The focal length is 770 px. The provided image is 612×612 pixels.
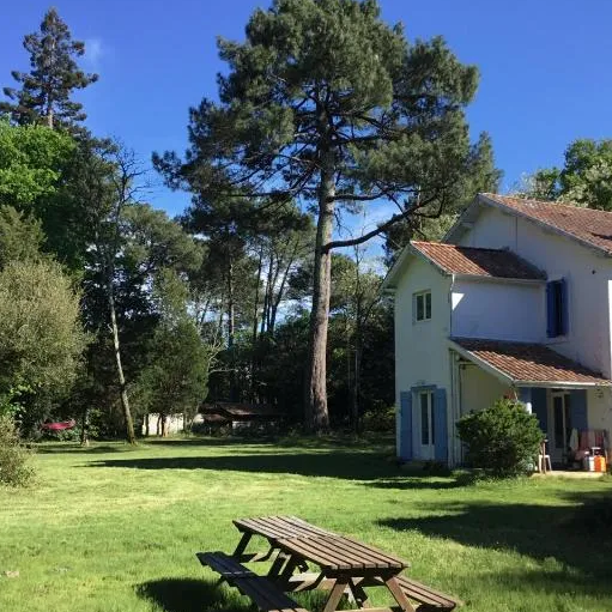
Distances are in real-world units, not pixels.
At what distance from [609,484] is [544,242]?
26.7 feet

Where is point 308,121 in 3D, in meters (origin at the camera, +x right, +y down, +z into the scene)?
(0.10, -8.08, 33.88)

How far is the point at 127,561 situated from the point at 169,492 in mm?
7549

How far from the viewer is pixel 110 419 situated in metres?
45.5

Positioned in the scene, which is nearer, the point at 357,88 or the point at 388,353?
the point at 357,88

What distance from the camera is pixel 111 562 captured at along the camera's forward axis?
824 cm

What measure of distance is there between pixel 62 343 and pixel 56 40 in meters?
42.1

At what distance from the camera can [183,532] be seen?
33.2 feet

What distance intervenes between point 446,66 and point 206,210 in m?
12.4

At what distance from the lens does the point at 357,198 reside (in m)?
34.5

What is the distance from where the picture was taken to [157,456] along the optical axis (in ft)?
90.3

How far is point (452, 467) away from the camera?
20.7 metres

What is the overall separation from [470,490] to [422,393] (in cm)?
690

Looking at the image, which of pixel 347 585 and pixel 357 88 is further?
pixel 357 88

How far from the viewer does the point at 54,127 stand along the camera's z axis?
174ft

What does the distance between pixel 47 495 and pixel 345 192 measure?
2361 cm

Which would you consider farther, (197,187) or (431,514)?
(197,187)

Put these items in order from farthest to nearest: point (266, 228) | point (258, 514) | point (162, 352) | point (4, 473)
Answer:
point (162, 352), point (266, 228), point (4, 473), point (258, 514)

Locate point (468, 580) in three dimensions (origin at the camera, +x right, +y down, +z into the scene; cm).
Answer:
(159, 267, 749)

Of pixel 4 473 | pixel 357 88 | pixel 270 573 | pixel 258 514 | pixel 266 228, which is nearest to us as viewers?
pixel 270 573

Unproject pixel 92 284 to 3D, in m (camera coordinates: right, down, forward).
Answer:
(-11.27, -1.14, 40.51)

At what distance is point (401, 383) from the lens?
24.2 meters

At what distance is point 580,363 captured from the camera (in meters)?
22.0
